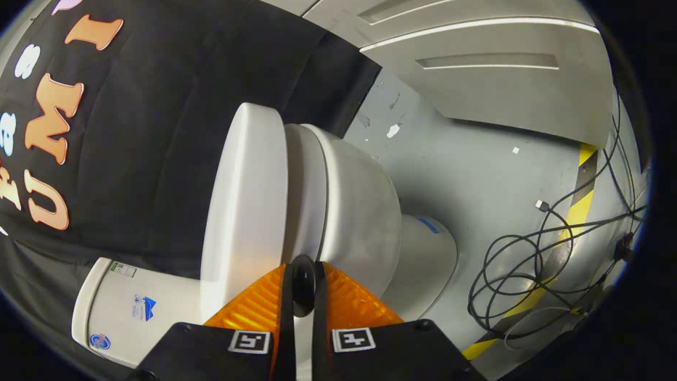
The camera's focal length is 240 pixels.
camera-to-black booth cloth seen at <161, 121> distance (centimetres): 62.9
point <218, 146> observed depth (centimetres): 77.6
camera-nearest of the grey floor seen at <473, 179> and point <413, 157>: grey floor seen at <473, 179>
